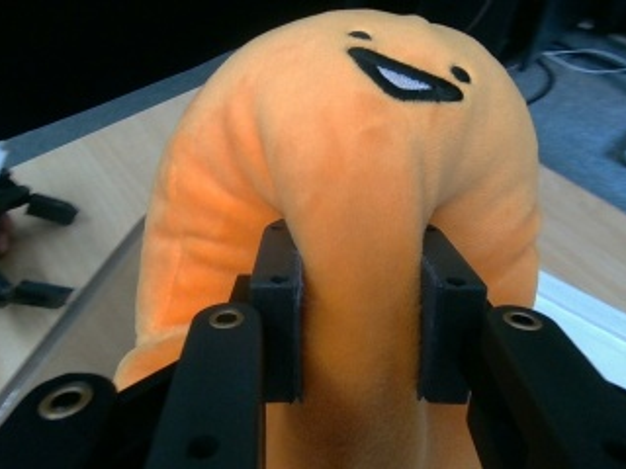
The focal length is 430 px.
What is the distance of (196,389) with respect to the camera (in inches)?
2.17

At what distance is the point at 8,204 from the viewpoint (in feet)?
1.191

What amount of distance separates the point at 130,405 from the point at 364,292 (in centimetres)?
4.5

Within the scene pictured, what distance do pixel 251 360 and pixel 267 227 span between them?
0.047 metres

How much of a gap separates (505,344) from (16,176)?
20.79 inches

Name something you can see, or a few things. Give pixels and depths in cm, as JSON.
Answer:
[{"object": "plush", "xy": [353, 176], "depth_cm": 8.0}]

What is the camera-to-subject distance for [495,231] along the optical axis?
113 millimetres

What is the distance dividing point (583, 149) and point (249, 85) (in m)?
1.570

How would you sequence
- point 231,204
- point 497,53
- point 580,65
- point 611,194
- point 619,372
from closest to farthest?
1. point 231,204
2. point 619,372
3. point 611,194
4. point 497,53
5. point 580,65

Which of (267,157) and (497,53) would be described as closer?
(267,157)

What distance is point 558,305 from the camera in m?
0.351

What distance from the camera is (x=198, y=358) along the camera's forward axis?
0.200ft

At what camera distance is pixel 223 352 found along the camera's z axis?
0.205 ft

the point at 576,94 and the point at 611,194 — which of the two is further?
the point at 576,94

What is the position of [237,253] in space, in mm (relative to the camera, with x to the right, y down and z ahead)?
(-21, 5, 117)

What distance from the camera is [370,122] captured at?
0.080 metres

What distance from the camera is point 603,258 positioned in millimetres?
382

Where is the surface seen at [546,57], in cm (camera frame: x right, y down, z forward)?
(93.7, -71.1, 170.7)
